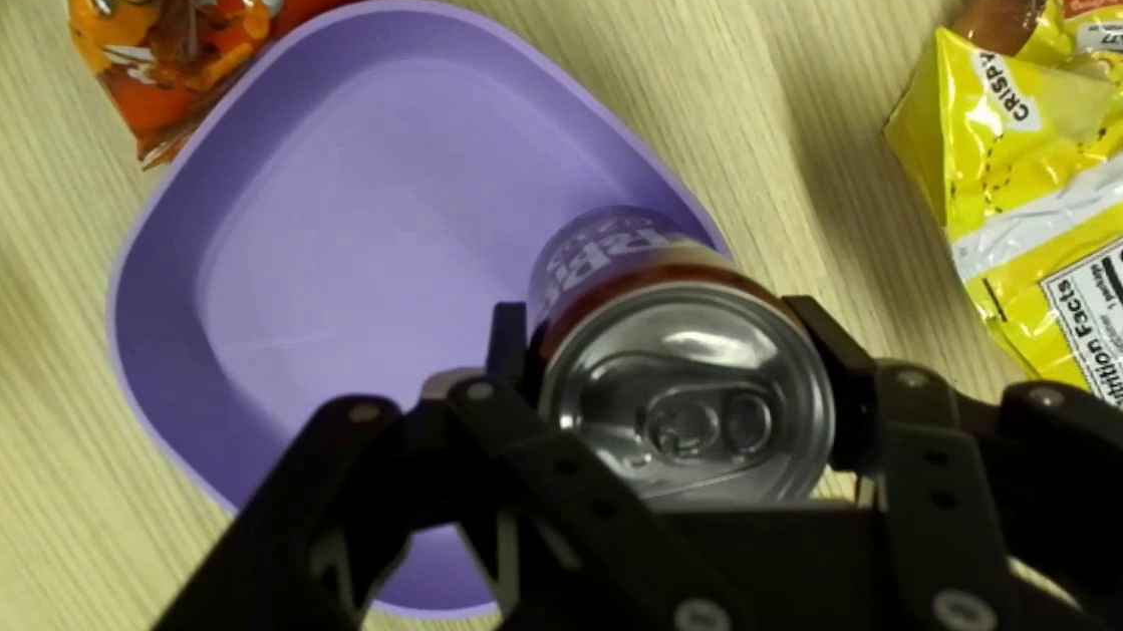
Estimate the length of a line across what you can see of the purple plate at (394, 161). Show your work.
True span: about 17.6 cm
Opposite edges: (111, 349), (591, 97)
Span in pixels = sqrt((591 - 111)^2 + (349 - 97)^2) = 542 px
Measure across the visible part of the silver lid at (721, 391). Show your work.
True span: about 5.3 cm
Opposite edges: (541, 400), (829, 387)
Span in pixels = sqrt((829 - 541)^2 + (400 - 387)^2) = 288 px
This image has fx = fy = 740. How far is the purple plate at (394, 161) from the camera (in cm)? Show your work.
Distance = focal length * true span / span in pixels = 740 * 17.6 / 542 = 24.0 cm
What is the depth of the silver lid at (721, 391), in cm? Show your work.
Distance = focal length * true span / span in pixels = 740 * 5.3 / 288 = 13.6 cm
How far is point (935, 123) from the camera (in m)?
0.202
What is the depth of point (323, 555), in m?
0.090
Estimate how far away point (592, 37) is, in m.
0.239
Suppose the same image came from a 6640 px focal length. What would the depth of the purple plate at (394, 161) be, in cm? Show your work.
Distance = focal length * true span / span in pixels = 6640 * 17.6 / 542 = 215.6 cm
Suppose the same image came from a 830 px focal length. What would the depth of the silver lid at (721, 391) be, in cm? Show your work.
Distance = focal length * true span / span in pixels = 830 * 5.3 / 288 = 15.3 cm
